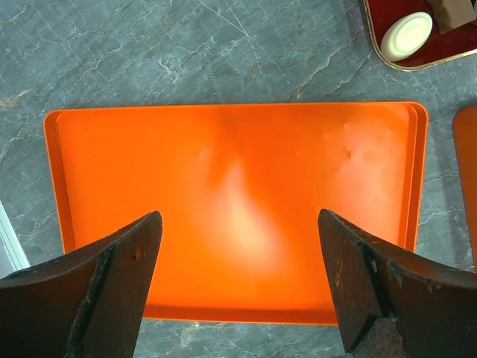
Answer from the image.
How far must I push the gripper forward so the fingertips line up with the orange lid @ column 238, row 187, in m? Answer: Approximately 0.082 m
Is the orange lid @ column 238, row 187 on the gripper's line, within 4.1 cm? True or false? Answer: False
